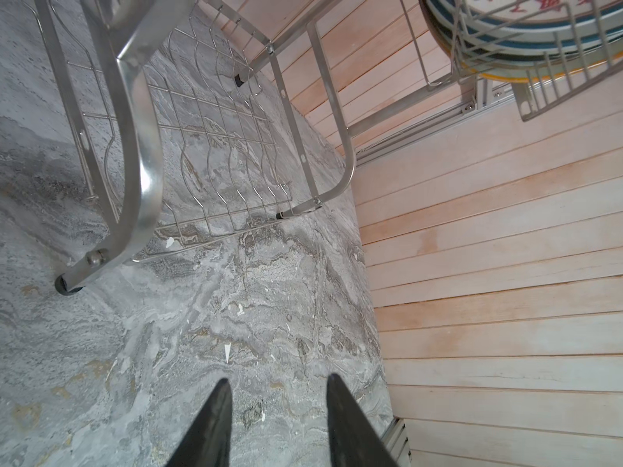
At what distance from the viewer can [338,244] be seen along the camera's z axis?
630 mm

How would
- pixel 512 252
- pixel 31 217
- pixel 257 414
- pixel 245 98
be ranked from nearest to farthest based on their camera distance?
pixel 31 217
pixel 257 414
pixel 245 98
pixel 512 252

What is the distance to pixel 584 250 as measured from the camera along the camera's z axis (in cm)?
62.4

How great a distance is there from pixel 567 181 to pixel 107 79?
0.849 meters

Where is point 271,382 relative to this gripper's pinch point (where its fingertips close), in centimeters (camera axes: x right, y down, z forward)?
(-4.1, 12.8, 23.7)

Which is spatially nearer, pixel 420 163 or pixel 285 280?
pixel 285 280

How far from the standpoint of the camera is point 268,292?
14.47 inches

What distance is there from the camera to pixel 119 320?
7.74 inches

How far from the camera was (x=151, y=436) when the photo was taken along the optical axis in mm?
197

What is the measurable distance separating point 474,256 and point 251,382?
0.633m

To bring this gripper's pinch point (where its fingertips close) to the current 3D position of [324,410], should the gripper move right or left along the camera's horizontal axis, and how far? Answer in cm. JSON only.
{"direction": "right", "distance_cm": 3.0}

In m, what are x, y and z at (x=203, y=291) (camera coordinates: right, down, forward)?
(-0.120, 0.059, 0.273)

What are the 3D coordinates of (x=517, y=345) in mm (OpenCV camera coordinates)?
(458, 237, 646)

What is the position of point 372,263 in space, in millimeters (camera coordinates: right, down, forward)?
(177, 85, 811)

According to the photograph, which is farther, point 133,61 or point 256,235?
point 256,235

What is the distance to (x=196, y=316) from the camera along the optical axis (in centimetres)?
26.0

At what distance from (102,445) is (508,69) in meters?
0.418

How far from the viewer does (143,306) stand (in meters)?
0.216

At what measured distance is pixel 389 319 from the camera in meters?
0.766

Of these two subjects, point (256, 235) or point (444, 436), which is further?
point (444, 436)

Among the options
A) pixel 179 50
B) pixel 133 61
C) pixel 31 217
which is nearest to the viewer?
pixel 133 61

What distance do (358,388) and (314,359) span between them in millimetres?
174

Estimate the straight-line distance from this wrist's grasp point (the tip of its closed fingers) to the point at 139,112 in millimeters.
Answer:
114

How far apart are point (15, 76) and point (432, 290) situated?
32.19 inches

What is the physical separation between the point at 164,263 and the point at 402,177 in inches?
28.49

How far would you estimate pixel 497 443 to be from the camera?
0.633m

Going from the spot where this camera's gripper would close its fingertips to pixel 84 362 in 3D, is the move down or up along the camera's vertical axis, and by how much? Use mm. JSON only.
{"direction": "down", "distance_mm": 36}
